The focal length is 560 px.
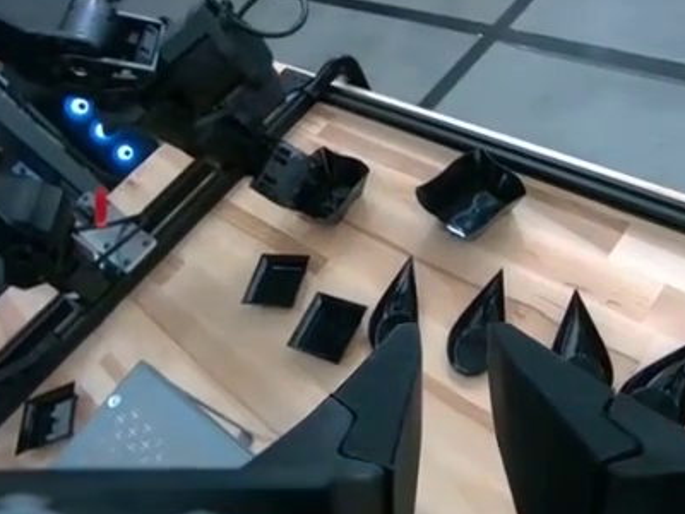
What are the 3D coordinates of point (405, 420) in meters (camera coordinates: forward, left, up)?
(0.071, -0.008, -0.021)

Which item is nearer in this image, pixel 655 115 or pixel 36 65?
pixel 36 65

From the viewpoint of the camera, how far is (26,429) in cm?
61.7

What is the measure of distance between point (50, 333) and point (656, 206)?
663mm

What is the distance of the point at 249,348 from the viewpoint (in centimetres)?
57.9

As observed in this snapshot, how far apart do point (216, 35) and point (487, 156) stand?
0.276m

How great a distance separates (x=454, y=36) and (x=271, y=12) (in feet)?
3.782

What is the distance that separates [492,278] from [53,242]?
1.432ft

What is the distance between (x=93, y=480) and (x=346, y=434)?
1.31 inches

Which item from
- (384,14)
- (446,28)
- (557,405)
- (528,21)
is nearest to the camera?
(557,405)

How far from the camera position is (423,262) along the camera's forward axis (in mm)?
551

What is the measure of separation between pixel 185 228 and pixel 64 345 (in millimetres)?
187

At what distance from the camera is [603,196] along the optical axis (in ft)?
1.646

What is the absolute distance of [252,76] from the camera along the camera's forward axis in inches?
18.65

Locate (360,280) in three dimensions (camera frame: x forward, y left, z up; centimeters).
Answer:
(57.2, -2.0, -2.3)

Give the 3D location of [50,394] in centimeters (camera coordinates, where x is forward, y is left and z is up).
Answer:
(63.5, 30.9, -14.8)

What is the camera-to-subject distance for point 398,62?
2.246 m

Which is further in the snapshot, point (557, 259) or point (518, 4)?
point (518, 4)

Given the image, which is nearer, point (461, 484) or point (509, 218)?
point (461, 484)

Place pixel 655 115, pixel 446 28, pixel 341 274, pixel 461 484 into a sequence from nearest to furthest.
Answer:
pixel 461 484 < pixel 341 274 < pixel 655 115 < pixel 446 28

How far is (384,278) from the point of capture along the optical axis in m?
0.560

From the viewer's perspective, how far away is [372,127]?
0.697 m

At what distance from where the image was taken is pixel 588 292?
46.4 centimetres
